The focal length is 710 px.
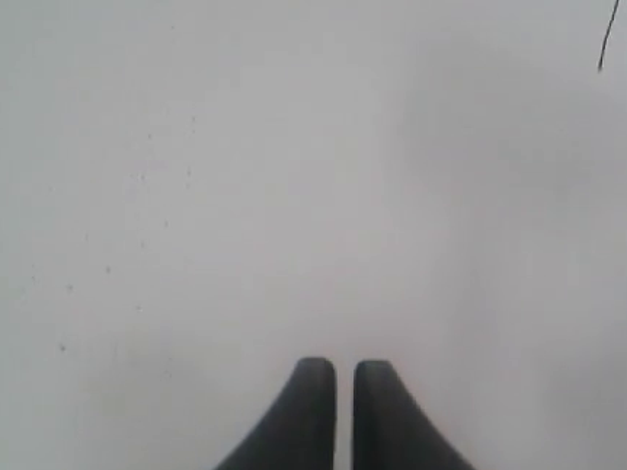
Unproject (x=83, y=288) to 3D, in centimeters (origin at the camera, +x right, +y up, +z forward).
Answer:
(-17.5, -4.1, 56.2)

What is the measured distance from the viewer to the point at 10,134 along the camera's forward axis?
0.544 meters

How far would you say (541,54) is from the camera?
2.003 feet

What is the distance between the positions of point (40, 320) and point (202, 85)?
0.218m

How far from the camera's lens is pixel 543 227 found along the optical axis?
0.640 meters

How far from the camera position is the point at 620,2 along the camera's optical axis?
620 mm

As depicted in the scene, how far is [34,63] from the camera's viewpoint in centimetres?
54.2

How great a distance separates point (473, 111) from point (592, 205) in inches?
5.89

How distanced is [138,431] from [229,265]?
0.496 feet

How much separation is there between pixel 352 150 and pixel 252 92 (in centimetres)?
9.3

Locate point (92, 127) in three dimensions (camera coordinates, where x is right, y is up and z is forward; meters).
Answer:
(-0.165, 0.081, 0.552)

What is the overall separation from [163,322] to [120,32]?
0.733 ft

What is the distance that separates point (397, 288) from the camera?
0.620m

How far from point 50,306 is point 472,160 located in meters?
0.360

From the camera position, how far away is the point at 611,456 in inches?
29.09

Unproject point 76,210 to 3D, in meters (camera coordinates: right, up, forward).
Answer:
(-0.179, 0.019, 0.556)

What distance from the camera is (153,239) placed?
56.8 centimetres

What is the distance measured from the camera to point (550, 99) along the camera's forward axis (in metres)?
0.617
